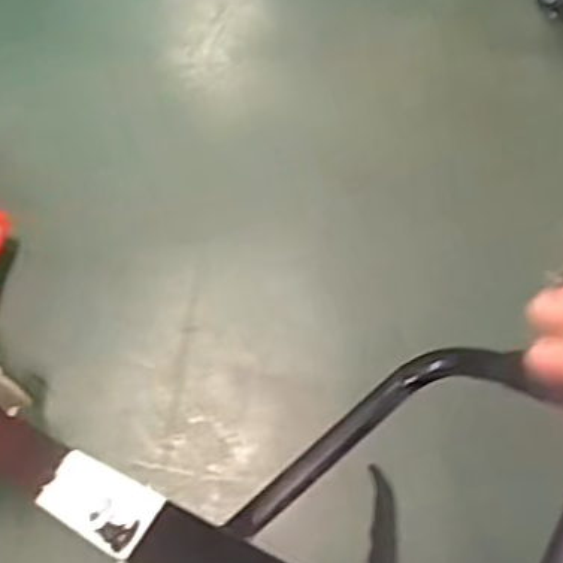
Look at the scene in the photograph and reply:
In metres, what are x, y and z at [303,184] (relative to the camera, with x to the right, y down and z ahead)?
(0.045, -0.192, 1.646)

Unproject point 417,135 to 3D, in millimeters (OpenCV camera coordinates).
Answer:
(271, -292, 1646)

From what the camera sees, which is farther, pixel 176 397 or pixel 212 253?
pixel 212 253

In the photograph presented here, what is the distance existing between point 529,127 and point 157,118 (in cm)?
72.5

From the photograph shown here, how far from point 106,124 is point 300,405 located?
0.662 m

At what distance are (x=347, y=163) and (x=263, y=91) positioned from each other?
21.7 centimetres

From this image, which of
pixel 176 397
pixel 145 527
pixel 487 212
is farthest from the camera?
pixel 487 212

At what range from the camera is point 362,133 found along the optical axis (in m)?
1.655

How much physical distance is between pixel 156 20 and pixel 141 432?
78.8 centimetres

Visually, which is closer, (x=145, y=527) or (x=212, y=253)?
(x=145, y=527)

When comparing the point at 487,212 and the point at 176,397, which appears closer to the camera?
the point at 176,397

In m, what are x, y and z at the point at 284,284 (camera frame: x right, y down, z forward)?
(0.007, 0.003, 1.548)

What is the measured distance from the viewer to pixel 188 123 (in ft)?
5.428

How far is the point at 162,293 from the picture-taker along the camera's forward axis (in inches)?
56.72

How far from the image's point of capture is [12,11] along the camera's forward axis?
1559mm

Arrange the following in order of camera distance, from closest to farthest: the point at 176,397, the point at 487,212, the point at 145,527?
the point at 145,527 → the point at 176,397 → the point at 487,212

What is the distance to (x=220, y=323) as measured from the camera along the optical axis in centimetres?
146.0

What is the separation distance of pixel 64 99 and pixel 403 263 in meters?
0.710

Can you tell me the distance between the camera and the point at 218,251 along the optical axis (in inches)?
61.08

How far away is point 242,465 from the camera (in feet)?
4.384

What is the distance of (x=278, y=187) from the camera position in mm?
1646

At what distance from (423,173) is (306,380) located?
0.455m

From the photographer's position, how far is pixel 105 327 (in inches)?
55.67
